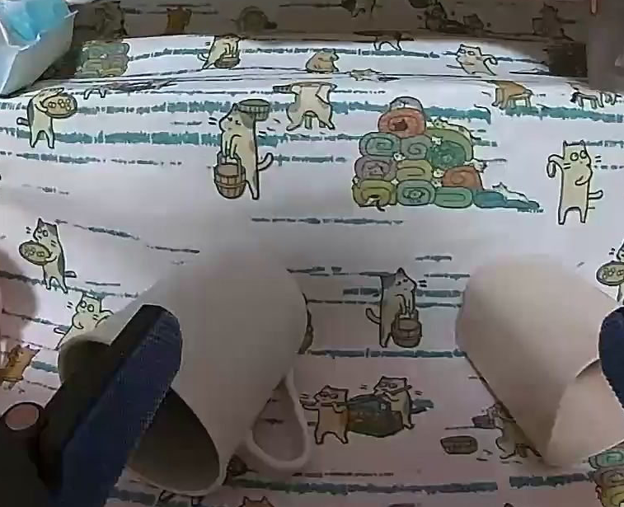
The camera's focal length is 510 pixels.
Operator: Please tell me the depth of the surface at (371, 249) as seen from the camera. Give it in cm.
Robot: Close to 29.4 centimeters.
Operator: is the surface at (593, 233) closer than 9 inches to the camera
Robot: no
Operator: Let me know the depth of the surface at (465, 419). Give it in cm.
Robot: Somewhere near 24.1 centimeters.
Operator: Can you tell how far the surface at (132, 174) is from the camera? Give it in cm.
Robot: It's about 28.6 centimeters away.
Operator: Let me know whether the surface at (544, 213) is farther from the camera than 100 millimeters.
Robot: yes
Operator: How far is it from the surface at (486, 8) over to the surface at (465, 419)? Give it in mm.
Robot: Roughly 332 millimeters.
